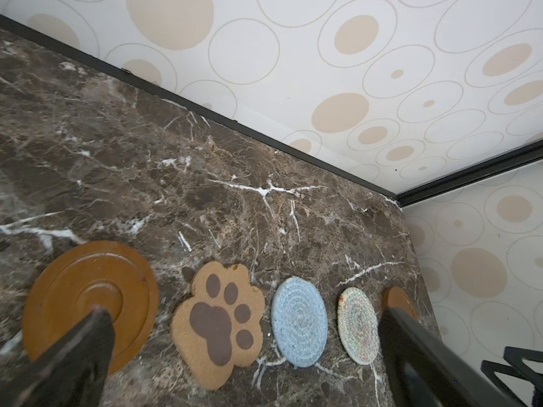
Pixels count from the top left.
The true width of the paw coaster at 216,319 is 121 millimeters.
As far as I can tell, the paw coaster at 216,319 is 309 millimeters from the camera.
